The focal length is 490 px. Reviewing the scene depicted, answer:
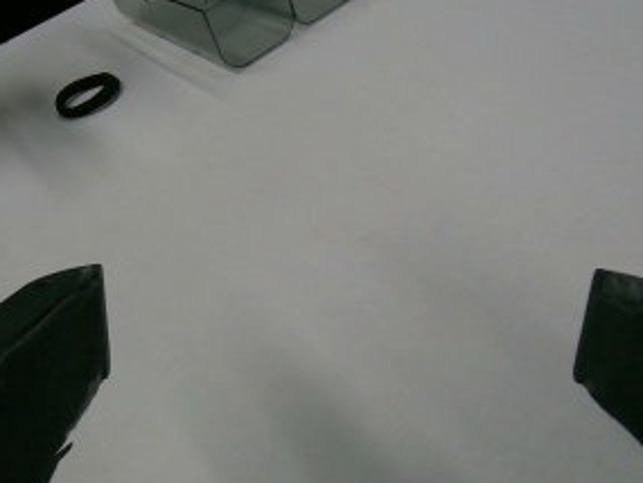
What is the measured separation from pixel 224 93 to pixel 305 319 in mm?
179

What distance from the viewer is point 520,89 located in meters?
0.237

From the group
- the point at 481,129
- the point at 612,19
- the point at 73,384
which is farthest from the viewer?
the point at 612,19

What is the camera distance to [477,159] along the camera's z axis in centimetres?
21.5

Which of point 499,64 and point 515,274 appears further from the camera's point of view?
point 499,64

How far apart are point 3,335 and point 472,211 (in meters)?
0.171

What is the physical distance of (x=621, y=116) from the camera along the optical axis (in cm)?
21.0

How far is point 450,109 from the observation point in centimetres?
24.0

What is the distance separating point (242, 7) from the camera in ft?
0.980

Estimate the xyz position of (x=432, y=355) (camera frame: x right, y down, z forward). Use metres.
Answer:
(0.036, 0.038, 0.164)

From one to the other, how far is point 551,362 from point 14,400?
0.145 metres

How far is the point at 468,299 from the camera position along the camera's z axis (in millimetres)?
174

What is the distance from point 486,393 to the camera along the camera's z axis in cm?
15.2

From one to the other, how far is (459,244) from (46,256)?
203 millimetres

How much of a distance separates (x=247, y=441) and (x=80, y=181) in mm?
197

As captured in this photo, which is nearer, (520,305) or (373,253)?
(520,305)

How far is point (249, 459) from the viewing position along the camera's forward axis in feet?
0.512

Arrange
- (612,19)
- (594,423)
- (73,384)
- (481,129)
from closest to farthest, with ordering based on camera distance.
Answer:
1. (73,384)
2. (594,423)
3. (481,129)
4. (612,19)

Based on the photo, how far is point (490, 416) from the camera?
14.8cm

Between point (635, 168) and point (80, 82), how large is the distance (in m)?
0.355

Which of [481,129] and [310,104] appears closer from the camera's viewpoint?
[481,129]

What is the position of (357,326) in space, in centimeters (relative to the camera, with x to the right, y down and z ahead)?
(1.3, 3.0, 17.7)

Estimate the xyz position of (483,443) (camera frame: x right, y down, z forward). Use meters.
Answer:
(0.046, 0.058, 0.143)
